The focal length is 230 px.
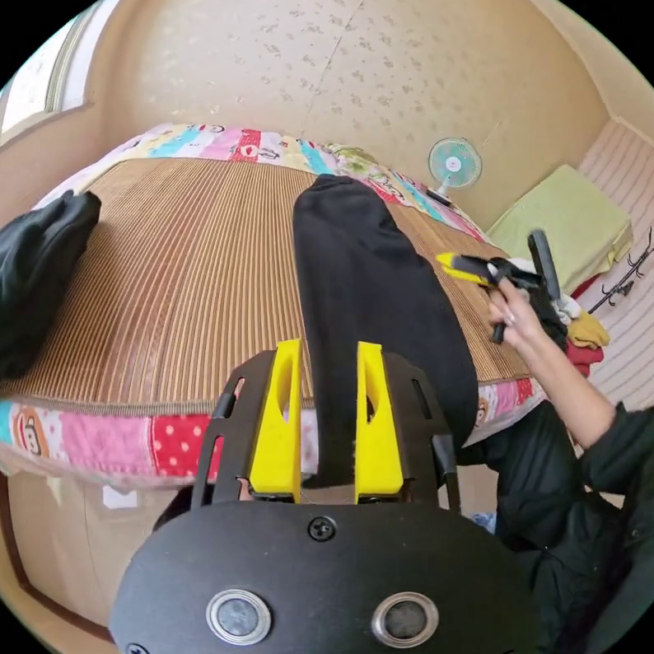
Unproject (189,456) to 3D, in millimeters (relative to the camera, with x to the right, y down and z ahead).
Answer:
(-140, 128, 189)

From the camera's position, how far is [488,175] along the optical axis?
57.61 inches

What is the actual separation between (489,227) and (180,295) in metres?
2.627

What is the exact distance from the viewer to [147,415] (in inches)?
7.50

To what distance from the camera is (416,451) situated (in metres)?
0.066

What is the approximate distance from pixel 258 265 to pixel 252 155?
2.371 feet

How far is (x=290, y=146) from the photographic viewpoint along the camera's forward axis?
3.389ft

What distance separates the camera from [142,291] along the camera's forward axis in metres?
0.277

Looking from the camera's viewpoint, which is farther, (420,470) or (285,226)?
(285,226)

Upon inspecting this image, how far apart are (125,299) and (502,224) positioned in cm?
271.5

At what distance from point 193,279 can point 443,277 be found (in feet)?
1.913

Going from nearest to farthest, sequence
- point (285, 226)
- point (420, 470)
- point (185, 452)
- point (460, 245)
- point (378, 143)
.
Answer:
point (420, 470)
point (185, 452)
point (285, 226)
point (460, 245)
point (378, 143)

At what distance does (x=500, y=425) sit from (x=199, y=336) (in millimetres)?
614

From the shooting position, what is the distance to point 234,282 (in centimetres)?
33.6

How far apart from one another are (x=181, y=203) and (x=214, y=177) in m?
0.187

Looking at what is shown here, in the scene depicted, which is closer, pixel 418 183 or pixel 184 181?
pixel 184 181

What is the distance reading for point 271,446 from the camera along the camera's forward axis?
0.069 meters

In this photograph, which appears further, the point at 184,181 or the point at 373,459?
the point at 184,181

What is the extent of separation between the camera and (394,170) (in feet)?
4.758

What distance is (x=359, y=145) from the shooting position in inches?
50.75

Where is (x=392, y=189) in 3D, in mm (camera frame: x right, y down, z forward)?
(333, -718, 1080)

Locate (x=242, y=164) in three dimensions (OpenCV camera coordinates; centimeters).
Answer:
(-28.8, -56.2, 66.9)

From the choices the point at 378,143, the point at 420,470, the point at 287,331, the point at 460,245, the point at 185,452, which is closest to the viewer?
the point at 420,470
